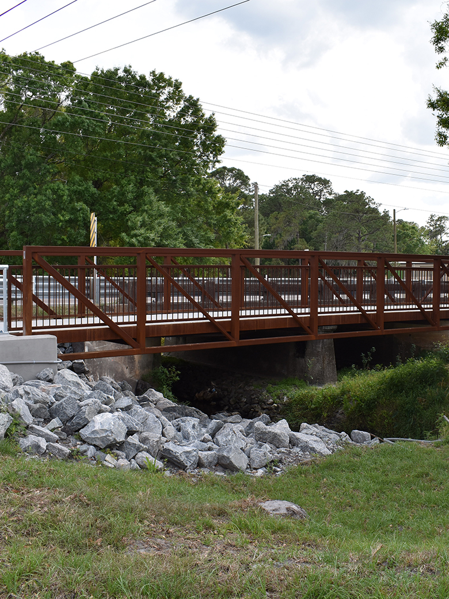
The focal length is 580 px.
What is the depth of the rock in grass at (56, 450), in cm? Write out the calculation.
Edges: (46, 446), (70, 454)
True span ≈ 32.0 cm
Apparent span = √((70 − 46)² + (454 − 446)²) = 25 px
Distance from the camera = focal length × true span / apparent span = 580 × 32.0 / 25 = 742.4 cm
